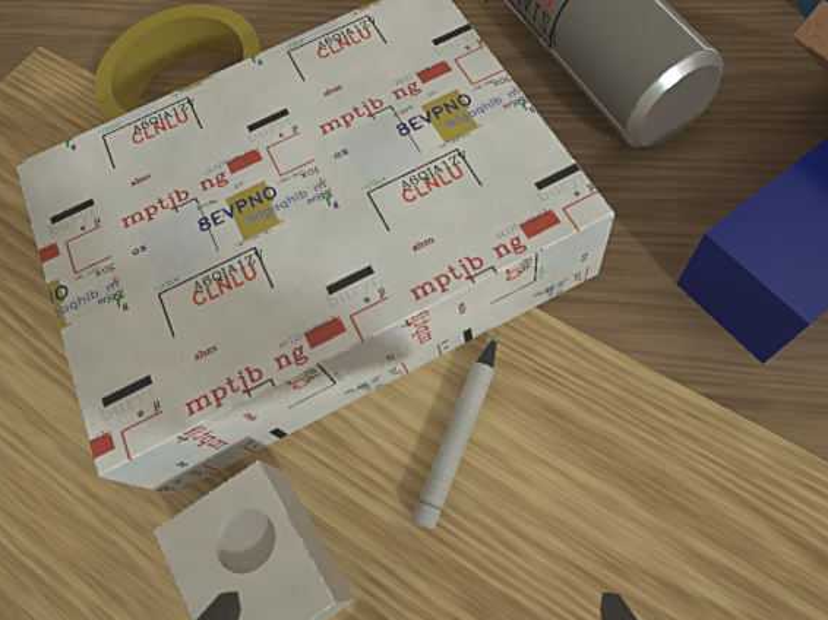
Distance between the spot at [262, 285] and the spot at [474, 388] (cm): 9.8
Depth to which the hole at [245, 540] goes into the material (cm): 0.5
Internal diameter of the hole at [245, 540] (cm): 2.4
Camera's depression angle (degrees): 63
